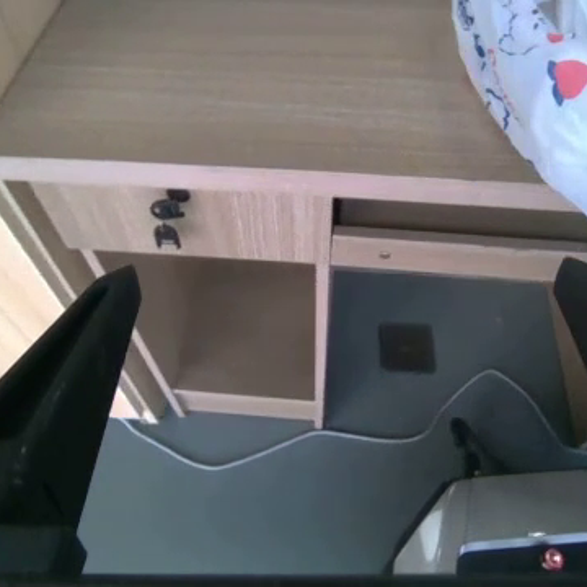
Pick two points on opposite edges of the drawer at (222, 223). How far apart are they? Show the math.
Physical size ≈ 28.7 cm
Opposite edges: (49, 215), (323, 229)
Size in pixels = √((323 - 49)² + (229 - 215)²) = 274 px
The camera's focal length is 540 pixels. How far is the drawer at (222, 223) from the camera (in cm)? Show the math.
Depth = focal length · physical size / size in pixels = 540 · 28.7 / 274 = 56.6 cm
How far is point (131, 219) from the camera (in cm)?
55.1
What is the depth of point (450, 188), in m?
0.465
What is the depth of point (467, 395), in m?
1.119
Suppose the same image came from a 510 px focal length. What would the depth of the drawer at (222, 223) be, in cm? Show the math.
Depth = focal length · physical size / size in pixels = 510 · 28.7 / 274 = 53.4 cm
